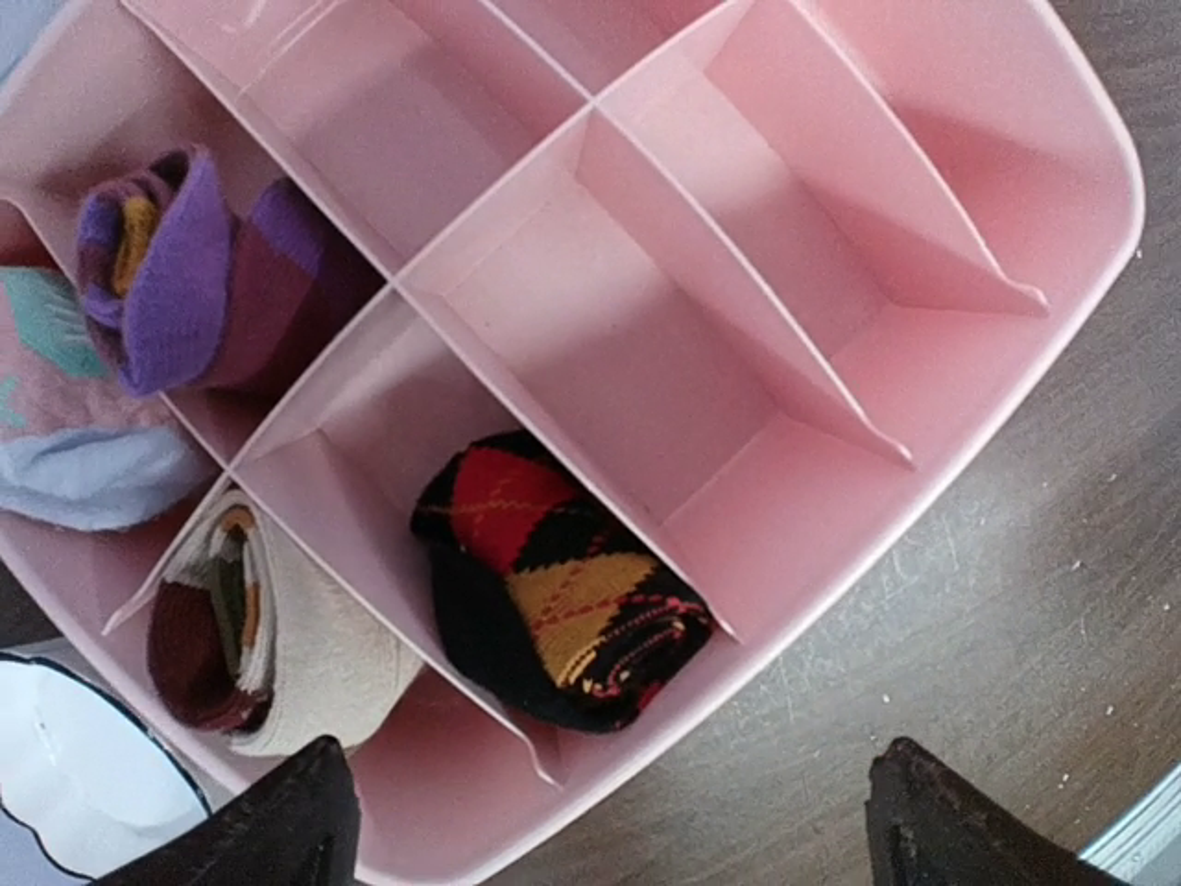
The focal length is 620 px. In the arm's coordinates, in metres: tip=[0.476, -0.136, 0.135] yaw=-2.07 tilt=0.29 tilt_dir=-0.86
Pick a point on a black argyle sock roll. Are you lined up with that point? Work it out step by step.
Black argyle sock roll: pixel (554, 582)
Spot straight below the gripper: (594, 674)
Offset right in the picture ≈ -0.008 m
Offset up in the picture ≈ 0.017 m
Picture right, in the arm's axes = (cos(yaw), sin(yaw)) = (cos(-2.07), sin(-2.07)) = (-0.479, -0.878)
Picture up, in the arm's axes = (-sin(yaw), cos(yaw)) = (0.878, -0.479)
Move = offset right × picture right + offset up × picture up = -0.008 × (-0.479, -0.878) + 0.017 × (0.878, -0.479) = (0.019, -0.001) m
New position = tip + move = (0.476, -0.136) + (0.019, -0.001) = (0.495, -0.137) m
Distance to move = √(0.019² + (-0.001)²) = 0.019 m
Lined up (within 0.02 m)? 0.019 < 0.02, so yes
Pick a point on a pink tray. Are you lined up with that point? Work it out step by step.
Pink tray: pixel (1034, 167)
Spot straight below the gripper: (594, 674)
Offset right in the picture ≈ 0.144 m
Offset up in the picture ≈ 0.138 m
Picture right, in the arm's axes = (cos(yaw), sin(yaw)) = (cos(-2.07), sin(-2.07)) = (-0.479, -0.878)
Picture up, in the arm's axes = (-sin(yaw), cos(yaw)) = (0.878, -0.479)
Move = offset right × picture right + offset up × picture up = 0.144 × (-0.479, -0.878) + 0.138 × (0.878, -0.479) = (0.052, -0.193) m
New position = tip + move = (0.476, -0.136) + (0.052, -0.193) = (0.528, -0.329) m
Distance to move = √(0.052² + (-0.193)²) = 0.200 m
Lined up (within 0.02 m)? 0.200 ≥ 0.02, so no
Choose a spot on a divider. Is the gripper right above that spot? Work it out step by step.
Divider: pixel (757, 285)
Spot straight below the gripper: (594, 674)
Offset right in the picture ≈ 0.038 m
Offset up in the picture ≈ 0.085 m
Picture right, in the arm's axes = (cos(yaw), sin(yaw)) = (cos(-2.07), sin(-2.07)) = (-0.479, -0.878)
Picture up, in the arm's axes = (-sin(yaw), cos(yaw)) = (0.878, -0.479)
Move = offset right × picture right + offset up × picture up = 0.038 × (-0.479, -0.878) + 0.085 × (0.878, -0.479) = (0.056, -0.074) m
New position = tip + move = (0.476, -0.136) + (0.056, -0.074) = (0.532, -0.210) m
Distance to move = √(0.056² + (-0.074)²) = 0.093 m
Lined up (within 0.02 m)? 0.093 ≥ 0.02, so no
